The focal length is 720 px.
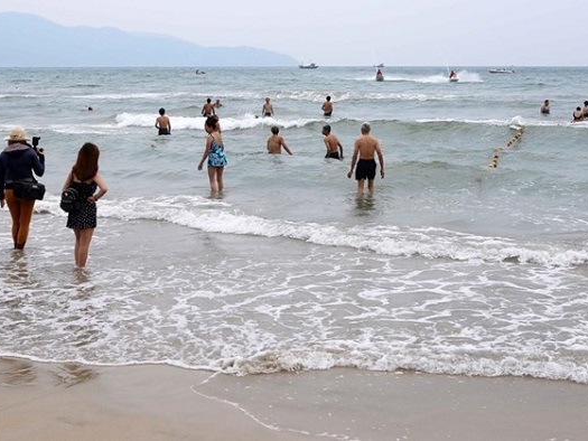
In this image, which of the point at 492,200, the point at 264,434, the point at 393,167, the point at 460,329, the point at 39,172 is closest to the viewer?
the point at 264,434

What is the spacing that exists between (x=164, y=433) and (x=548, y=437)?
2.17 metres

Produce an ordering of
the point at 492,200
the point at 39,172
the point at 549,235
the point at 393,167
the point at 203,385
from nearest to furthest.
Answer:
1. the point at 203,385
2. the point at 39,172
3. the point at 549,235
4. the point at 492,200
5. the point at 393,167

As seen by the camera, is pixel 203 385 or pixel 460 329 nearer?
pixel 203 385

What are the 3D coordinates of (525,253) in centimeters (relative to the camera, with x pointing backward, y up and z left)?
(-840, -38, -269)

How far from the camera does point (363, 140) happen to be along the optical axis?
502 inches

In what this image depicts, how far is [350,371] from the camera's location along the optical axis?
5.07m

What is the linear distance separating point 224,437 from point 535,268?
511 cm

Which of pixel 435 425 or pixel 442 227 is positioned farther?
pixel 442 227

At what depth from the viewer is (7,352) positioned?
5339 mm

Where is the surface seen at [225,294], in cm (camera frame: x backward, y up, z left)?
(-694, -72, 66)

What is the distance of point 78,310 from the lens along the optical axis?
6349mm

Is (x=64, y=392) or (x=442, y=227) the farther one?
(x=442, y=227)

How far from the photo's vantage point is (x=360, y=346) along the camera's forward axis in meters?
5.53

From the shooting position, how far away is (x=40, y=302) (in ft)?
21.5

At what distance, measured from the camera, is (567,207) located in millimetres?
11839

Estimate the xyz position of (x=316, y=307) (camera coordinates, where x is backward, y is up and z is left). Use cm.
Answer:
(-656, -79, -20)

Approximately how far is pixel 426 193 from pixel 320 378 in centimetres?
879

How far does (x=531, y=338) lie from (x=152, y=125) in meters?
25.5

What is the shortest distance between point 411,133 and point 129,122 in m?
12.6

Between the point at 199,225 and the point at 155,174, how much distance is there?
5641 mm

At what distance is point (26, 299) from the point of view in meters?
6.65

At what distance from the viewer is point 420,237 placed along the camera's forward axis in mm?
9423
